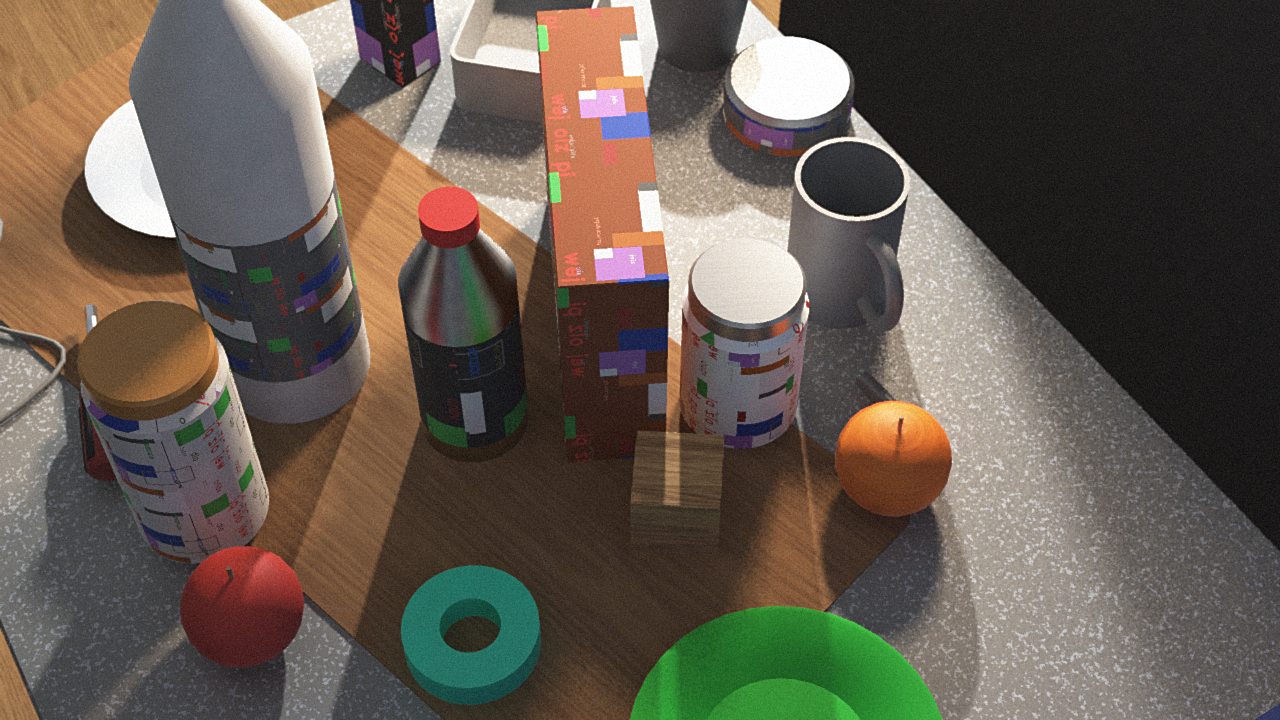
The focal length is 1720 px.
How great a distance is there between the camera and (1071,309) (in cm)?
130.4

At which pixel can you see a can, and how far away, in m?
[787, 96], 1.114 m

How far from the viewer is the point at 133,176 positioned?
1107 millimetres

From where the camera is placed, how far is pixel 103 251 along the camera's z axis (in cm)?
107.7

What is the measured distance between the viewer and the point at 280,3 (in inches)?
102.81

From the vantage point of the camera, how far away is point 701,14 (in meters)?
1.126

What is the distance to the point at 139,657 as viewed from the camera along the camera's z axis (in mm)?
906

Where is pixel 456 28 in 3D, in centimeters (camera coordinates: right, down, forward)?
(-12.8, -23.2, 120.5)

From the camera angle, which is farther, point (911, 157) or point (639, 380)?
point (911, 157)

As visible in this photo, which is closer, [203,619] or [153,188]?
[203,619]

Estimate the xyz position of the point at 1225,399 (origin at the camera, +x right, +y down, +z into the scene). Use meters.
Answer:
(0.402, 0.027, 1.183)

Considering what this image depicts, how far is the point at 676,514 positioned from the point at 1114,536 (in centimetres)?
24.7

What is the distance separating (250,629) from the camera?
34.01 inches

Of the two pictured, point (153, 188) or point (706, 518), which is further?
point (153, 188)

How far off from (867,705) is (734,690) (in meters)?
0.068

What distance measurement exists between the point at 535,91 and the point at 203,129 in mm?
352

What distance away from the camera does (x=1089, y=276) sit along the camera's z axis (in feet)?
4.150

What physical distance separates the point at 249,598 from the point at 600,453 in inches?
8.50

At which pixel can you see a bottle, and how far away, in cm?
(463,332), 88.6 cm
